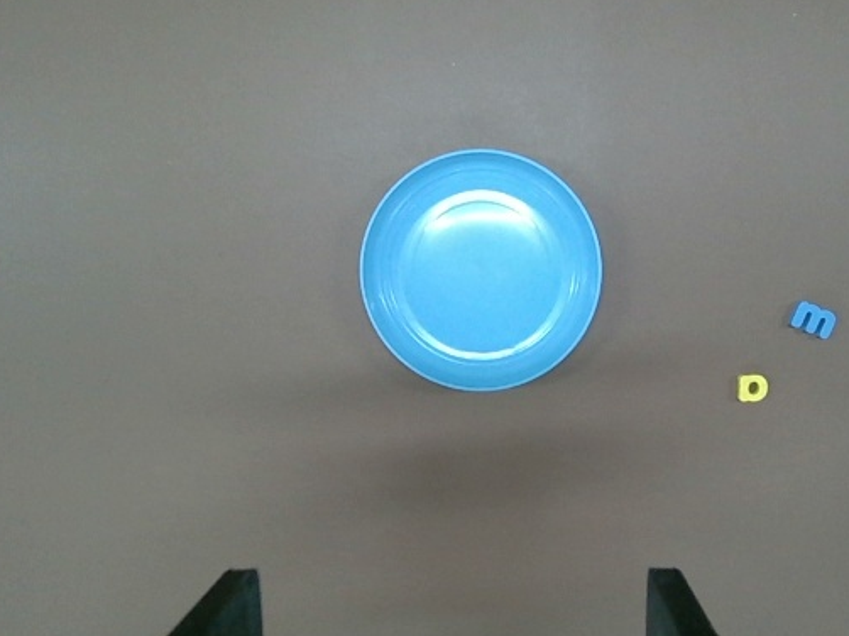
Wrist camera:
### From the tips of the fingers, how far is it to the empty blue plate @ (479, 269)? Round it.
16 inches

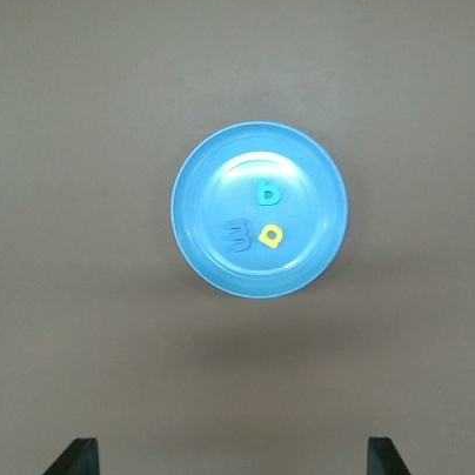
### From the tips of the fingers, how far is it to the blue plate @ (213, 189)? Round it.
16 inches

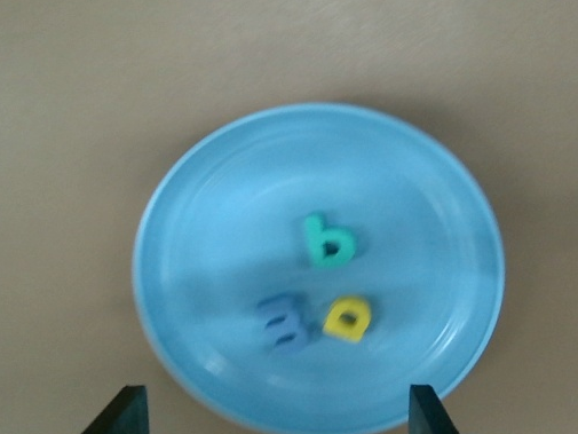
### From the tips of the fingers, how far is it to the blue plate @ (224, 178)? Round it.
5 inches

